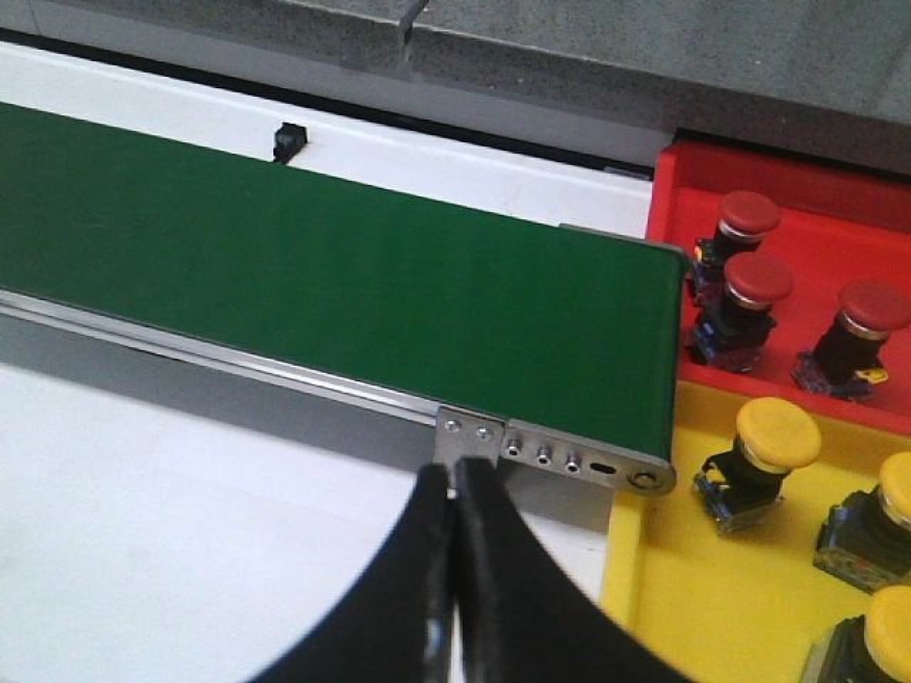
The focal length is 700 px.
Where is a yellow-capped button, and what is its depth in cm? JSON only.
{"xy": [897, 468], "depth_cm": 31.4}
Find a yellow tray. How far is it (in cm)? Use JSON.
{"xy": [732, 608], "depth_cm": 34.4}
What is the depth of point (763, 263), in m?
0.401
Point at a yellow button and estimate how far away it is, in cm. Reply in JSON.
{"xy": [779, 433], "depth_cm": 32.2}
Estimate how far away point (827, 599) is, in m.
0.349
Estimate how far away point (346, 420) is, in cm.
40.8
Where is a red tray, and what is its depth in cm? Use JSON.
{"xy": [843, 231], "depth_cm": 54.9}
